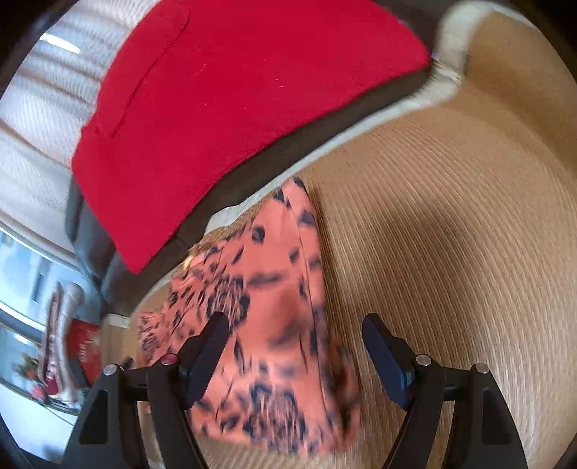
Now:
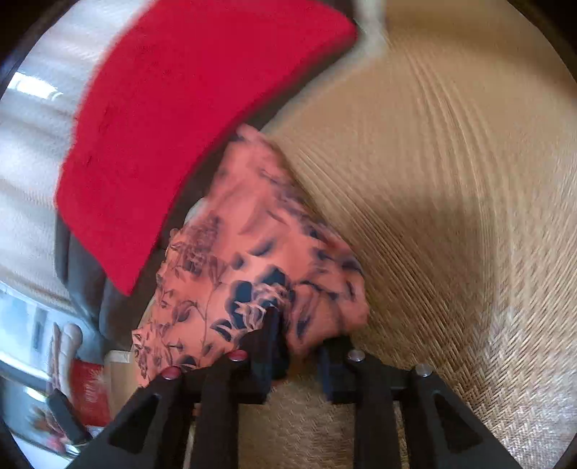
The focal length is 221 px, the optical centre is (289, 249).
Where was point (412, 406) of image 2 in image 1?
on the gripper
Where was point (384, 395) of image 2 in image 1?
on the gripper
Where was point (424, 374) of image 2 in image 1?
on the gripper
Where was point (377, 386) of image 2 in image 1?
on the gripper
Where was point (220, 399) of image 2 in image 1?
on the gripper
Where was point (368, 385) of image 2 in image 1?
on the gripper
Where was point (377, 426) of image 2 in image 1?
on the gripper
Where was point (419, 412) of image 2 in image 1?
on the gripper
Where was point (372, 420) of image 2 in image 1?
on the gripper
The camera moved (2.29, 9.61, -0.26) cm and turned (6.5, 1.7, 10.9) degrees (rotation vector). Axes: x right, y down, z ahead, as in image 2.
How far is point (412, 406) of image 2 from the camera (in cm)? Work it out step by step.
Same point in image 1: it moves with the camera, so can't triangulate
Depth: about 5.4 cm
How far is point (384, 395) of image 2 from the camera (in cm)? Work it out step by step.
Same point in image 1: it moves with the camera, so can't triangulate
Depth: about 5.5 cm
